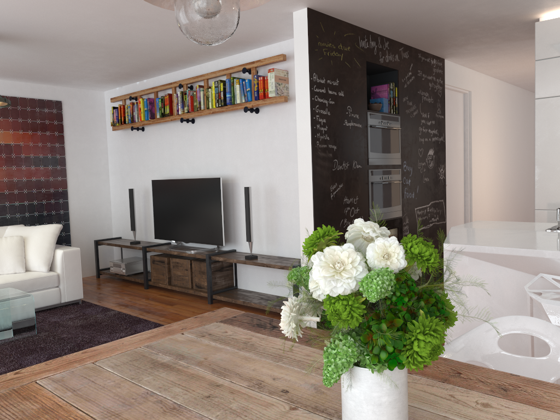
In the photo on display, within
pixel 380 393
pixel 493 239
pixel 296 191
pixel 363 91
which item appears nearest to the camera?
pixel 380 393

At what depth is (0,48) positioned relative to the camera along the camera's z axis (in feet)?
14.5

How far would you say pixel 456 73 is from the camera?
5708 millimetres

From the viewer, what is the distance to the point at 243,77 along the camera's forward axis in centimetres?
486

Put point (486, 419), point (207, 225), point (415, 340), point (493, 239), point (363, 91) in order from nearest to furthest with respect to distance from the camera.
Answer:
1. point (415, 340)
2. point (486, 419)
3. point (493, 239)
4. point (363, 91)
5. point (207, 225)

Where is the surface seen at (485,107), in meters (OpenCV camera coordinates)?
(2.74, -1.36, 6.45)

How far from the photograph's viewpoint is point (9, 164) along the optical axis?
5.77 metres

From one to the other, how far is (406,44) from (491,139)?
2628 millimetres

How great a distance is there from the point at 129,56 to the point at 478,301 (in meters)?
3.96

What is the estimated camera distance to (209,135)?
5271mm

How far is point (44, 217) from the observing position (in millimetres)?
6092

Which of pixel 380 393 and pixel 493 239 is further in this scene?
pixel 493 239

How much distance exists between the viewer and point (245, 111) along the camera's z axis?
4655 millimetres

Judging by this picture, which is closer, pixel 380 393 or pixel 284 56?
pixel 380 393

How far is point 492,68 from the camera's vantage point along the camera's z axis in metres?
6.04

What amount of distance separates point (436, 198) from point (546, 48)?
1.89 metres

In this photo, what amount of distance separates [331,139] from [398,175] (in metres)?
1.11

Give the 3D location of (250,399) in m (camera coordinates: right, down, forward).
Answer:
(-0.07, 0.45, 1.16)

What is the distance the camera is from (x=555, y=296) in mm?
2115

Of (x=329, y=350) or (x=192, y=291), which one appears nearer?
(x=329, y=350)

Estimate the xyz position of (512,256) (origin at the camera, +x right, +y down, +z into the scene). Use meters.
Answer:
(1.15, 0.23, 2.40)

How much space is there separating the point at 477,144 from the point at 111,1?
4733 millimetres

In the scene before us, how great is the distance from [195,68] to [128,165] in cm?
179
